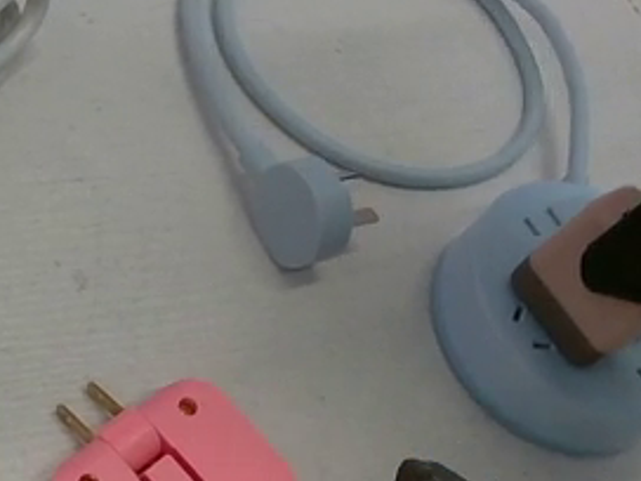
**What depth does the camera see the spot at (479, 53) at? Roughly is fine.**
approx. 45 centimetres

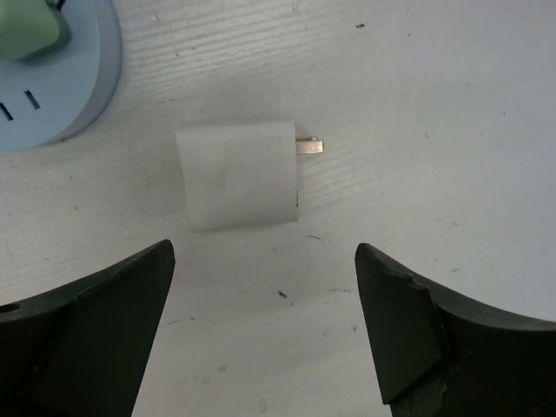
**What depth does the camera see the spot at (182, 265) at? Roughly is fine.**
approx. 21 centimetres

